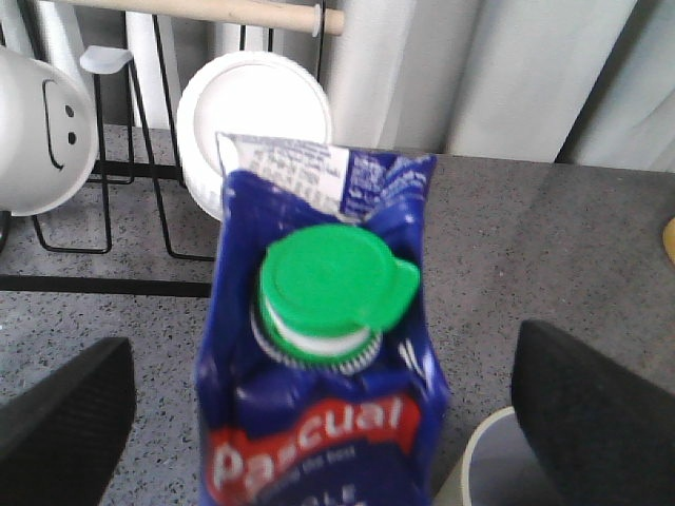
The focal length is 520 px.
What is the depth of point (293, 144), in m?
0.138
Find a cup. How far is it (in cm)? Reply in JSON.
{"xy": [47, 116], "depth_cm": 26.1}
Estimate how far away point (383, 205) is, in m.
0.133
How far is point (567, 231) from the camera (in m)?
0.462
